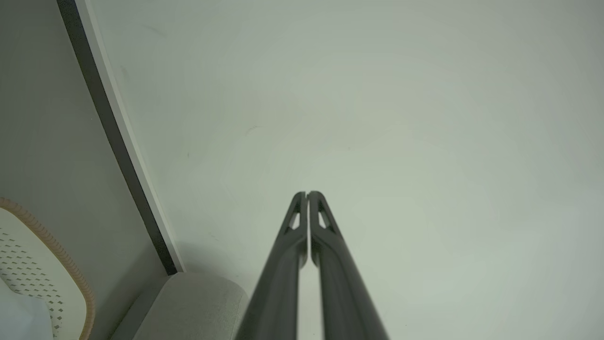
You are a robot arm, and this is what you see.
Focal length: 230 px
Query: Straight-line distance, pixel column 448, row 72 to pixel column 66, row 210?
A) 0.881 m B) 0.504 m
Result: A
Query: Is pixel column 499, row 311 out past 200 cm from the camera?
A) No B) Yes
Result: A
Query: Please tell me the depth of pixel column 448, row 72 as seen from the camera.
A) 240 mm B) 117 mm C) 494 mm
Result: C
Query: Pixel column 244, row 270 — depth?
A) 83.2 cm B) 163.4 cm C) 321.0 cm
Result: A
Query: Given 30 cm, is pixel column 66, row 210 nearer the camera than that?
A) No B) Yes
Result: A
